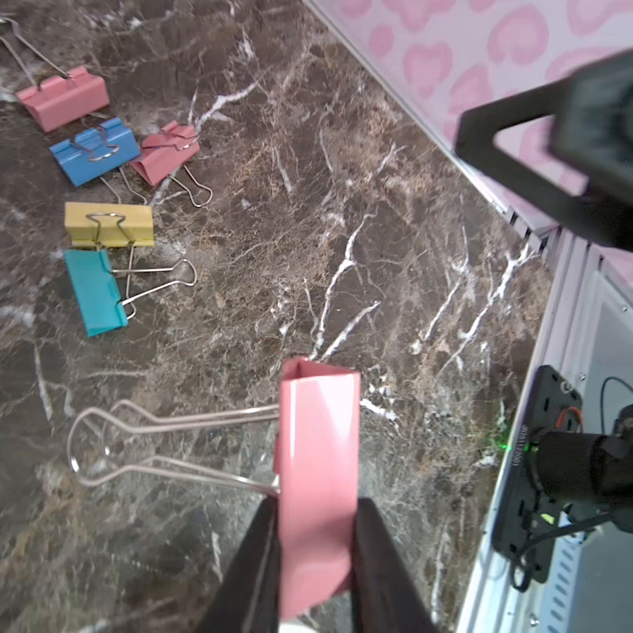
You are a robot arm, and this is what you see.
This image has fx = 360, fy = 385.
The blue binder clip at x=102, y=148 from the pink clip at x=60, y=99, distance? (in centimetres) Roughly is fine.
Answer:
Approx. 4 centimetres
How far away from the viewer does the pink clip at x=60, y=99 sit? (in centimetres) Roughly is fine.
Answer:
Approx. 24 centimetres
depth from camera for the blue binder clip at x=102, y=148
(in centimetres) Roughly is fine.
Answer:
Approx. 25 centimetres
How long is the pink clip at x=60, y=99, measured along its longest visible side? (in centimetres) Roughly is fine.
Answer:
Approx. 5 centimetres
